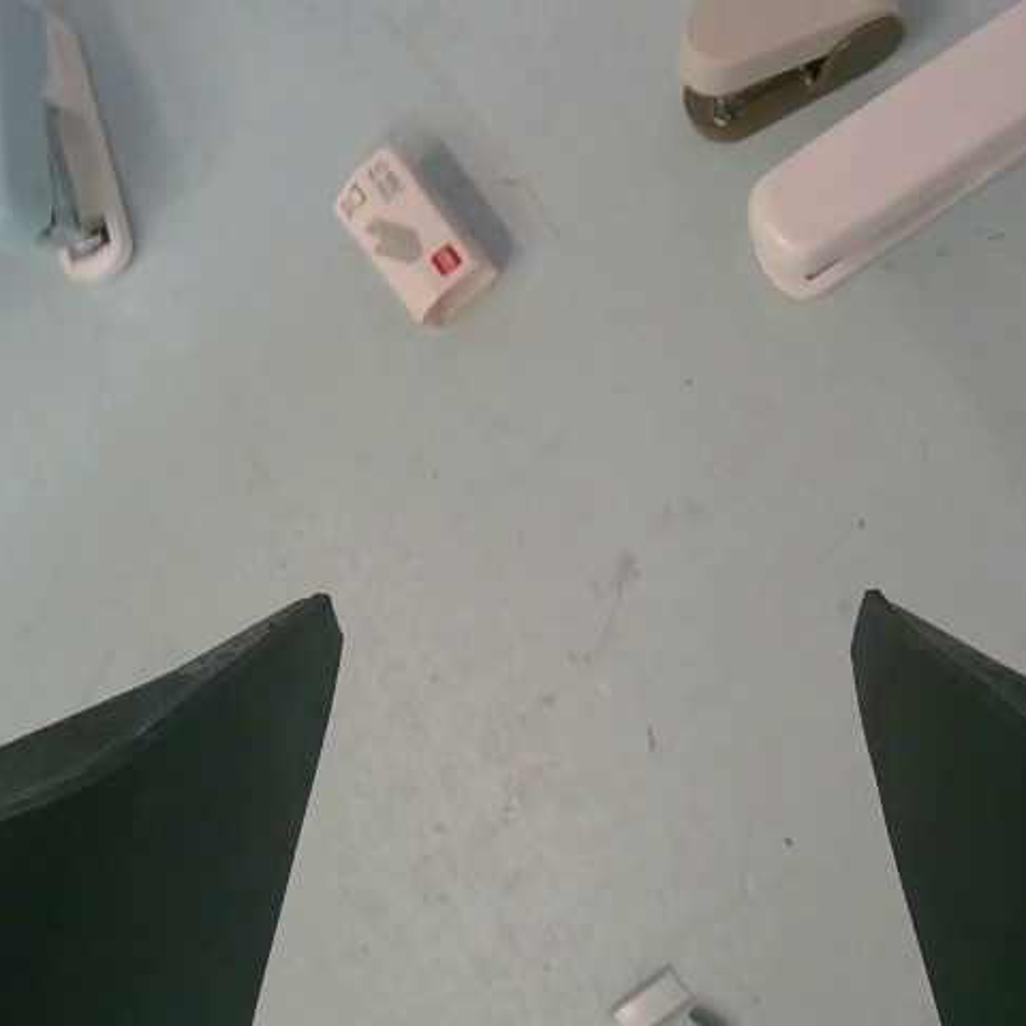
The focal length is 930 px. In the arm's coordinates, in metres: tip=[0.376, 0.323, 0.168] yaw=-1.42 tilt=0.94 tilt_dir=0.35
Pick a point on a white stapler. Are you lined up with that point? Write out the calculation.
White stapler: at (772, 52)
Spot straight below the gripper: (720, 577)
Error right in the image ≈ 0.021 m
Error up in the image ≈ 0.146 m
Image right, in the arm's axes = (cos(yaw), sin(yaw)) = (cos(-1.42), sin(-1.42)) = (0.150, -0.989)
Image up, in the arm's axes = (-sin(yaw), cos(yaw)) = (0.989, 0.150)
Move = error right × image right + error up × image up = 0.021 × (0.150, -0.989) + 0.146 × (0.989, 0.150) = (0.148, 0.001) m
New position = tip + move = (0.376, 0.323) + (0.148, 0.001) = (0.524, 0.324) m
Length of the move = √(0.148² + 0.001²) = 0.148 m
Lined up (within 0.02 m)? 0.148 ≥ 0.02, so no
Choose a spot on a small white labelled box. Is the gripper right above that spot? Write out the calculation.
Small white labelled box: at (426, 257)
Spot straight below the gripper: (720, 577)
Error right in the image ≈ -0.093 m
Error up in the image ≈ 0.104 m
Image right, in the arm's axes = (cos(yaw), sin(yaw)) = (cos(-1.42), sin(-1.42)) = (0.150, -0.989)
Image up, in the arm's axes = (-sin(yaw), cos(yaw)) = (0.989, 0.150)
Move = error right × image right + error up × image up = -0.093 × (0.150, -0.989) + 0.104 × (0.989, 0.150) = (0.089, 0.108) m
New position = tip + move = (0.376, 0.323) + (0.089, 0.108) = (0.465, 0.431) m
Length of the move = √(0.089² + 0.108²) = 0.140 m
Lined up (within 0.02 m)? 0.140 ≥ 0.02, so no
